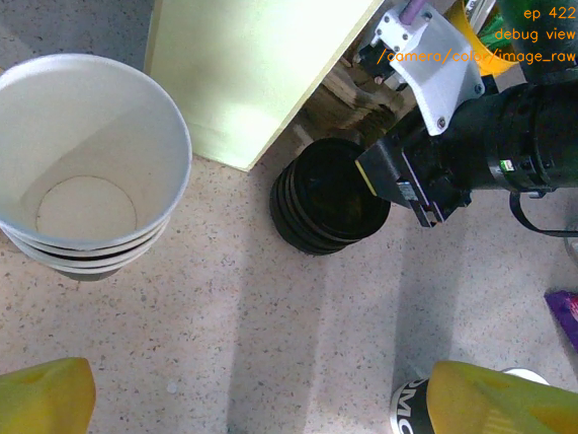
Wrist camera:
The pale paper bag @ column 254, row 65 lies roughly 21cm from the fingertips.
